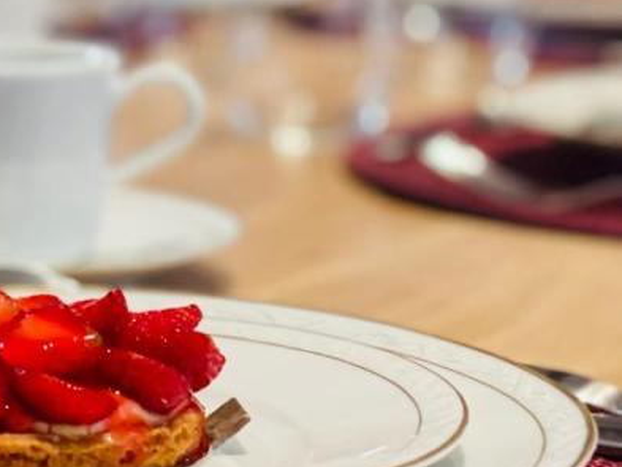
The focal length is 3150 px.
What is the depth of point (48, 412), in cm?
70.3
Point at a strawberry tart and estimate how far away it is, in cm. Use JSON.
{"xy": [35, 391], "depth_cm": 70.4}
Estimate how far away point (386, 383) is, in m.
0.77
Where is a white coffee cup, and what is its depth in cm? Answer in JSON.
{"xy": [0, 146], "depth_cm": 102.9}
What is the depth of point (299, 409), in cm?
75.9
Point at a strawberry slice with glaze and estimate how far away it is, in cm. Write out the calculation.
Pixel: (64, 399)
Edge pixels: (15, 385), (111, 410)
Size in the image = √((111 - 15)² + (410 - 385)²) = 99 px
Physical size ≈ 2.2 cm
Distance from the camera = focal length × physical size / size in the image = 3150 × 2.2 / 99 = 70.0 cm
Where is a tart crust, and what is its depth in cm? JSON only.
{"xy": [30, 453], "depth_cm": 69.9}
